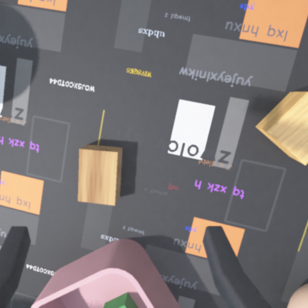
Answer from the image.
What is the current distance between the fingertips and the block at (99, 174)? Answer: 0.129 m.
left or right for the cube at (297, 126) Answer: Right.
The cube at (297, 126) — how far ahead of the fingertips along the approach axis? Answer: 0.094 m.
